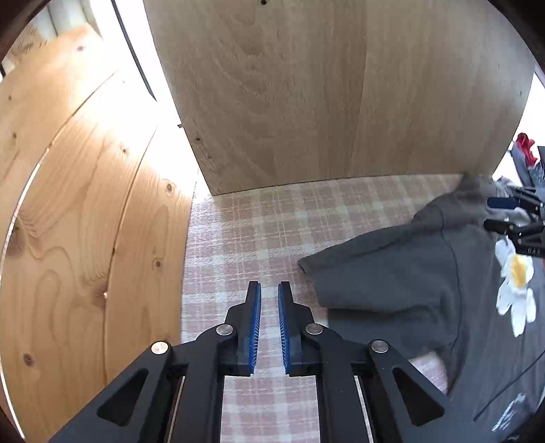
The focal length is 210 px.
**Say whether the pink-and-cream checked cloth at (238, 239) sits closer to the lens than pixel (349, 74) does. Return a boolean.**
False

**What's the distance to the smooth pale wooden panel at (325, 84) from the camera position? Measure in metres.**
0.164

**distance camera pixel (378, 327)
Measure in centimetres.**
15.8

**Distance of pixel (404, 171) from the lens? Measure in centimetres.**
25.2

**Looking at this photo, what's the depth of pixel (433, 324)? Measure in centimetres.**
14.8

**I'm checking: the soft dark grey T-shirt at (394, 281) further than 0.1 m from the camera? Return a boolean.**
True

